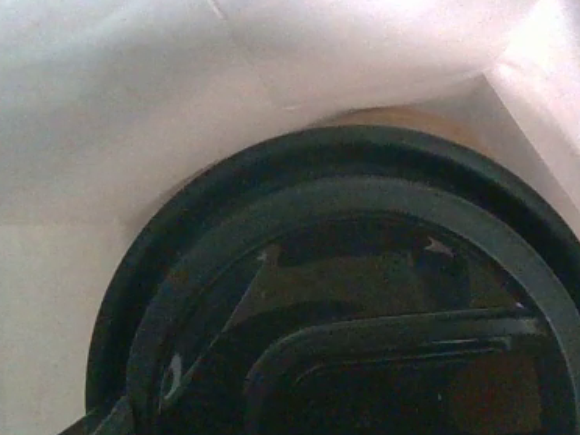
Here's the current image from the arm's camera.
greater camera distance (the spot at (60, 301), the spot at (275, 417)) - the spot at (60, 301)
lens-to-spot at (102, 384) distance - 10.6 cm
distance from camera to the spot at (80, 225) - 21.6 cm
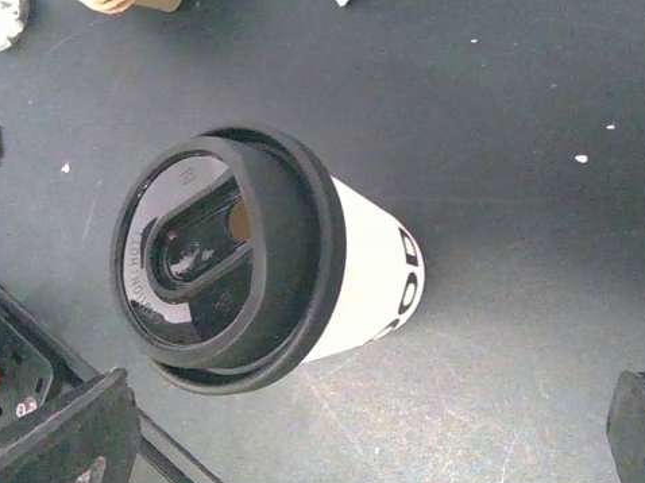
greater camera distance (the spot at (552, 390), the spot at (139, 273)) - the spot at (552, 390)
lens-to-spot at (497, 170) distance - 23.7 cm
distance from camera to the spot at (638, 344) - 19.9 cm
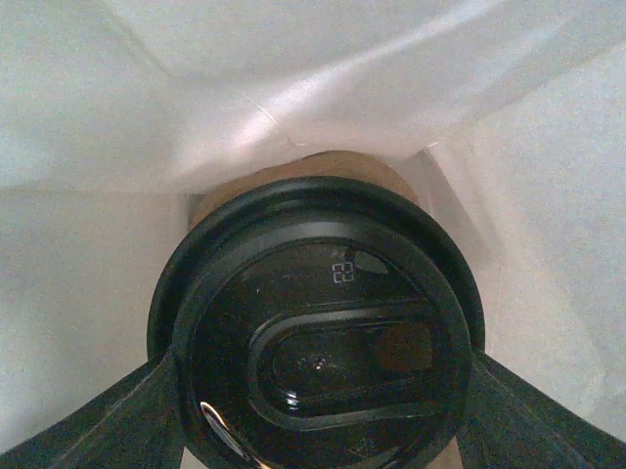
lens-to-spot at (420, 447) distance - 9.3 cm
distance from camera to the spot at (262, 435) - 9.3 cm
